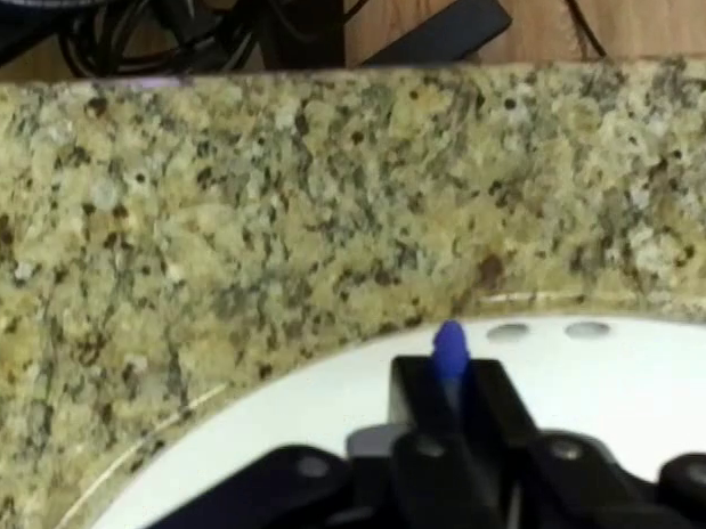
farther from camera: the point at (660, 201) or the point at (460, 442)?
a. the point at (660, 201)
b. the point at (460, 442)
a
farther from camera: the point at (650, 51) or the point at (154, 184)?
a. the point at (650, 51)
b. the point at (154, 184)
a
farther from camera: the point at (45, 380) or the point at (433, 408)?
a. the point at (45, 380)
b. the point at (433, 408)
a
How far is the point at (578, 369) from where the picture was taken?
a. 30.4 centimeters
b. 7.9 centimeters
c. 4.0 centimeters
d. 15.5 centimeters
a
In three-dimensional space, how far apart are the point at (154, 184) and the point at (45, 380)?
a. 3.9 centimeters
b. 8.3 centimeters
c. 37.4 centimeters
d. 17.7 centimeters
b
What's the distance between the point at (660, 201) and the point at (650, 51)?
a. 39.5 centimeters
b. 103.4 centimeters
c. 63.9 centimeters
b
